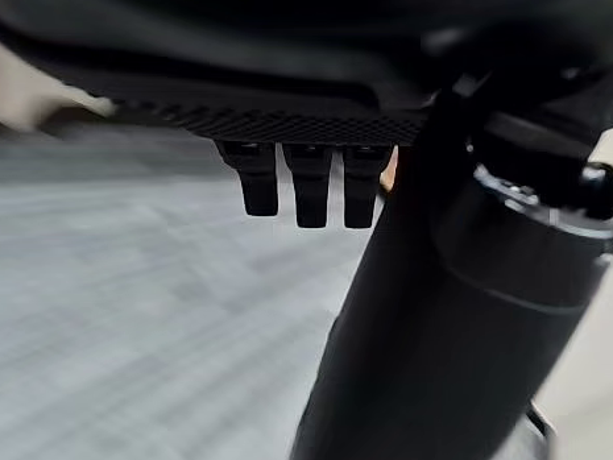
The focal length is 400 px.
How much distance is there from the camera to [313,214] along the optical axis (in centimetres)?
19.4

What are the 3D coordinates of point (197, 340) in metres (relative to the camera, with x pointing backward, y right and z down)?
(-0.822, -0.210, 0.216)

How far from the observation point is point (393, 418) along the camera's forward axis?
0.071m

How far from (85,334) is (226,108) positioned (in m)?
0.753

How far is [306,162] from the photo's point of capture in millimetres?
141

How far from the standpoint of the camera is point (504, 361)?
5.8 cm

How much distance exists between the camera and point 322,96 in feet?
0.200

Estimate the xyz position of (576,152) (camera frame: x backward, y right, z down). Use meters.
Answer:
(-0.057, 0.042, -0.012)

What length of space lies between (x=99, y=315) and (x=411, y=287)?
0.789 meters

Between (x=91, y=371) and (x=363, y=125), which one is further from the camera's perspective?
(x=91, y=371)

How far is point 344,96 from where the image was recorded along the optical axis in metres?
0.060

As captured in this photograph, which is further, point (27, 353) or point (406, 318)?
point (27, 353)

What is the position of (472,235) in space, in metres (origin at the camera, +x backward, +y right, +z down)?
(-0.053, 0.023, 0.001)

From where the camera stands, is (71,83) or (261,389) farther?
(261,389)

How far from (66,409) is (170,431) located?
0.153 meters

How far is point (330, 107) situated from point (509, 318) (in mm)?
43

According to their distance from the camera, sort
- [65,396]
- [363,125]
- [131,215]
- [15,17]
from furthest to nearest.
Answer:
[131,215], [65,396], [363,125], [15,17]

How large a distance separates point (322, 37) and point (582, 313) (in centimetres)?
5.5

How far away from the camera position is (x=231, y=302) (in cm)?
93.0

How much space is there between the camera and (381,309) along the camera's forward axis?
68mm

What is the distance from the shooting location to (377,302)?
69 mm

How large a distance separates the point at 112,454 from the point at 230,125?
0.693 meters

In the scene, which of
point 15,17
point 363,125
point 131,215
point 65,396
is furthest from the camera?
point 131,215
